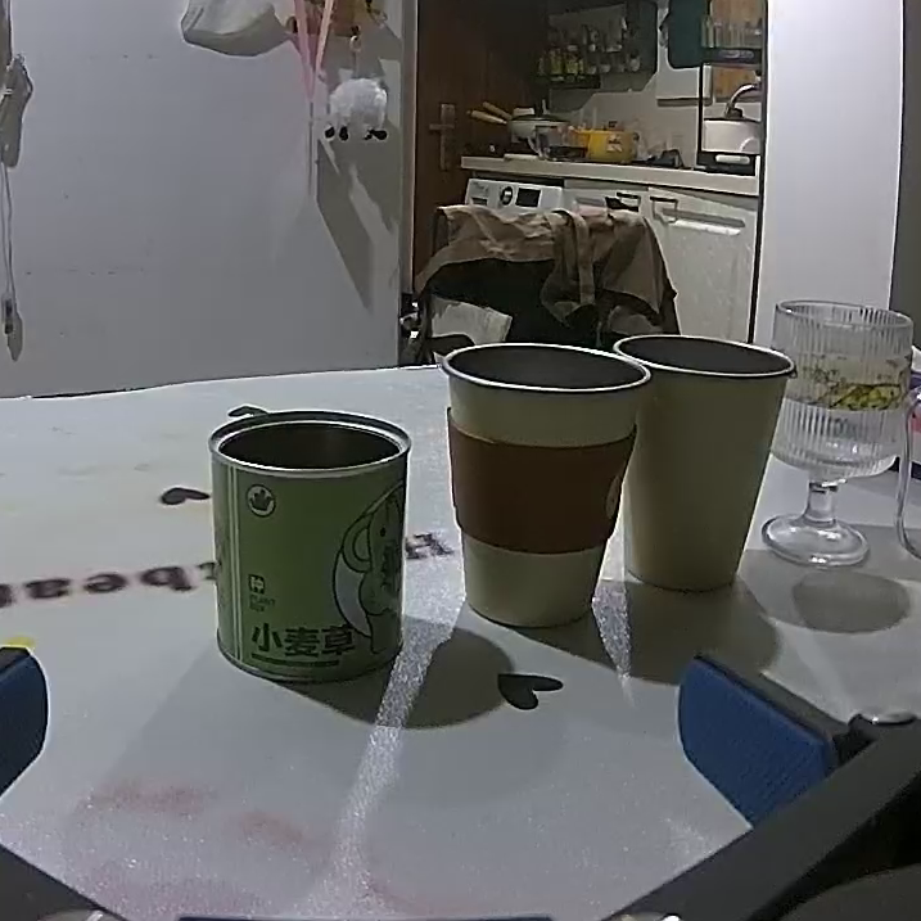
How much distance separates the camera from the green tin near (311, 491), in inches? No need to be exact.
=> 12 in.
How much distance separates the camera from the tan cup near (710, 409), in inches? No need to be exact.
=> 15 in.
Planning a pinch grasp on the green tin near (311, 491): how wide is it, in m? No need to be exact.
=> 0.07 m.
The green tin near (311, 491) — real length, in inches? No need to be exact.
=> 4 in.
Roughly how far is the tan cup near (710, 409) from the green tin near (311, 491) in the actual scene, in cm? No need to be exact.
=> 17 cm.
